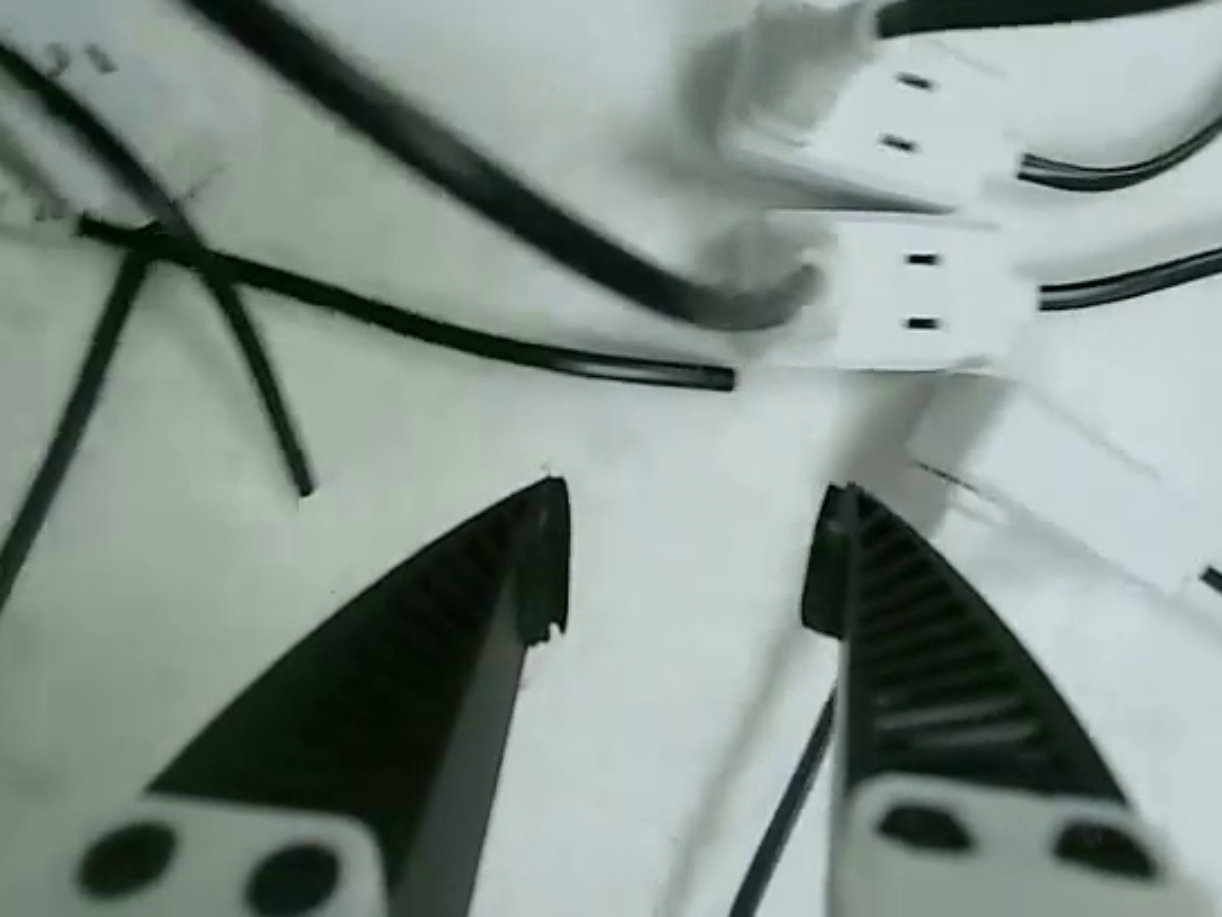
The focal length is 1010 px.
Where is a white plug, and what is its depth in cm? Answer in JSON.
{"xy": [904, 109], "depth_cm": 17.8}
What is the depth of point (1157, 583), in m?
0.18
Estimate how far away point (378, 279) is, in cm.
19.7
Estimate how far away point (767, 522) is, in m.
0.20
